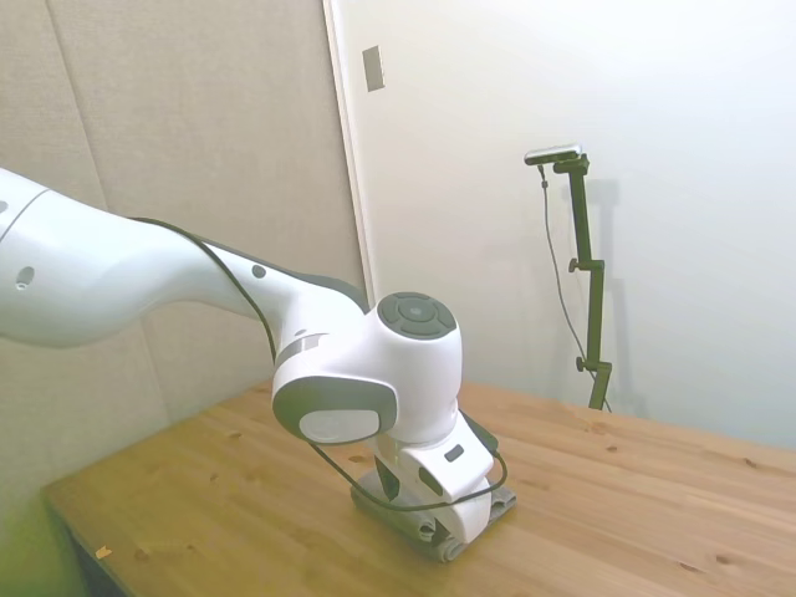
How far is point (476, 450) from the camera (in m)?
0.487
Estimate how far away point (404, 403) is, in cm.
44.1
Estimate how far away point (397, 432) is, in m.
0.473
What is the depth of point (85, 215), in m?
0.346
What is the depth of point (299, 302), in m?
0.494
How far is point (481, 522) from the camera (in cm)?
50.1
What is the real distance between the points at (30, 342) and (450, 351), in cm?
31.2
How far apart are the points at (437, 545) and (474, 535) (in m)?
0.109
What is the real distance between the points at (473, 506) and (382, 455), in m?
0.143
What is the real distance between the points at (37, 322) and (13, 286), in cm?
2.9
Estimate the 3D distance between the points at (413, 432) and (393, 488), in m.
0.216
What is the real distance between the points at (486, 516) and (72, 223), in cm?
45.2
